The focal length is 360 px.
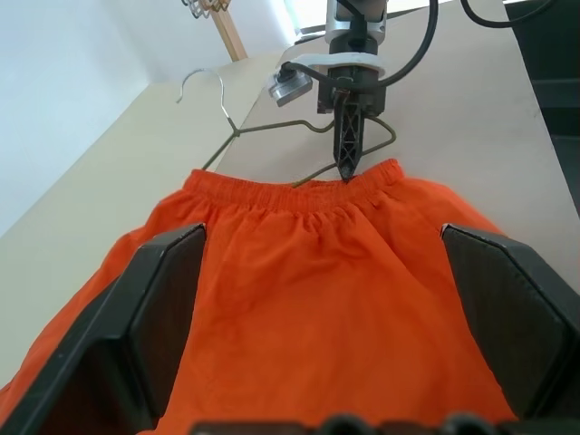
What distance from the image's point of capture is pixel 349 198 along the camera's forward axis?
338 millimetres

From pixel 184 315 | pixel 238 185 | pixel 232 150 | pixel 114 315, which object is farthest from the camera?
pixel 232 150

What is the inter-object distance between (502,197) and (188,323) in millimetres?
303

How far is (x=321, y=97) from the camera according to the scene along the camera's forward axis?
35.0cm

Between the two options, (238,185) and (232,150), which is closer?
(238,185)

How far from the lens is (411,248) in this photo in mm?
273

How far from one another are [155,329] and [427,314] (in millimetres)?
213

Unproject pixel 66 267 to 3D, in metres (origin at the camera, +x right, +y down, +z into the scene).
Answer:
(-0.290, 0.065, 0.465)

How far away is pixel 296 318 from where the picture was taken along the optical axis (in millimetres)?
273

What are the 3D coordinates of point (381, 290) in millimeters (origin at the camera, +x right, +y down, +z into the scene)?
(69, 53, 266)

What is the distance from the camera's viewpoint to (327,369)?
23.9 centimetres

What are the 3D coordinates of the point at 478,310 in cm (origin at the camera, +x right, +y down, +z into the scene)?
(4.6, 2.2, 8.6)

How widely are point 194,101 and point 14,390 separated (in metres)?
0.57

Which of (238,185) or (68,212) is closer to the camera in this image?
(238,185)

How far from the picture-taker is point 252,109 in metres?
0.59

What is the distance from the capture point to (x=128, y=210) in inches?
20.04

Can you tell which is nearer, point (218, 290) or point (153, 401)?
point (153, 401)

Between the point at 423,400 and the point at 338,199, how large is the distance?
0.18 meters

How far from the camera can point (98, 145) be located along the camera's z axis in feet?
2.43

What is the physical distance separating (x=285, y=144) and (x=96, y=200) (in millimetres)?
320

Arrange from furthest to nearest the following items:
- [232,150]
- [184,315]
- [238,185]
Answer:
[232,150]
[238,185]
[184,315]

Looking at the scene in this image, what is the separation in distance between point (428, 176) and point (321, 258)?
0.14m

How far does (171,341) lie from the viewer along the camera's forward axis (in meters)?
0.07
